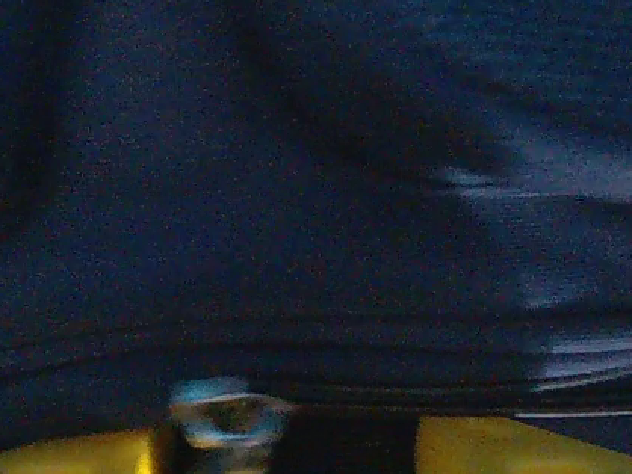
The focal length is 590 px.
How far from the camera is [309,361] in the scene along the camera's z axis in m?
0.079

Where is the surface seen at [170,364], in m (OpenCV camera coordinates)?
(-0.019, 0.017, 0.078)

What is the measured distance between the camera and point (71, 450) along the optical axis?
0.074 metres

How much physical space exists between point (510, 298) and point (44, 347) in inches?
2.40

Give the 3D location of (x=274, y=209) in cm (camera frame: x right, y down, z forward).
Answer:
(-0.5, -0.4, 7.5)

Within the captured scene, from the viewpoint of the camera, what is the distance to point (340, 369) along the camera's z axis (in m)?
0.079

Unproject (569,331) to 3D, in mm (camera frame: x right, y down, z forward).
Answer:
(33, 12, 79)

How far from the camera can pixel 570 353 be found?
0.263 feet

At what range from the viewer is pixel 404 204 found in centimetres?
7.9

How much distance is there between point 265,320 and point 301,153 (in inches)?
0.87

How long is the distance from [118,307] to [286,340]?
0.072 feet

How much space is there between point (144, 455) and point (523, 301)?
0.172 feet

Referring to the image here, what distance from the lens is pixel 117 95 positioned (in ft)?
0.225

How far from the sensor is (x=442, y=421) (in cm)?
8.6

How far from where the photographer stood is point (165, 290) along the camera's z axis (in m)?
0.075

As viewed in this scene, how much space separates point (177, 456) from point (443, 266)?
4.6cm

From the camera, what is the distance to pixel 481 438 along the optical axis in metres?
0.079
